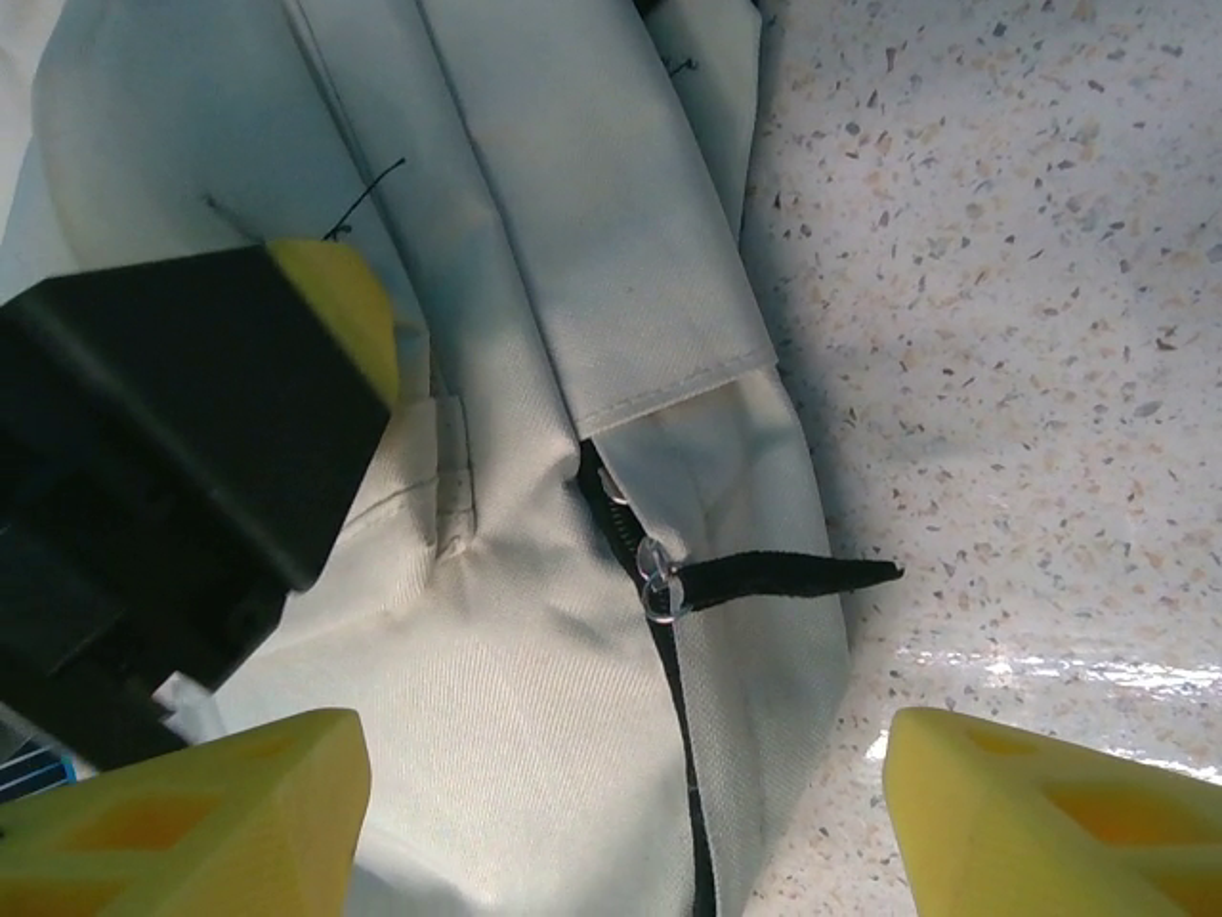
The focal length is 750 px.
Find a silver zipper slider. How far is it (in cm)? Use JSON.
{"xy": [659, 572], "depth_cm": 15.5}
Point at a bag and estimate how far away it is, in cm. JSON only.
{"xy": [587, 753], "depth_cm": 18.2}
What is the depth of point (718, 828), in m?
0.155
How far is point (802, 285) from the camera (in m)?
0.186
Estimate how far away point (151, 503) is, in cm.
11.2
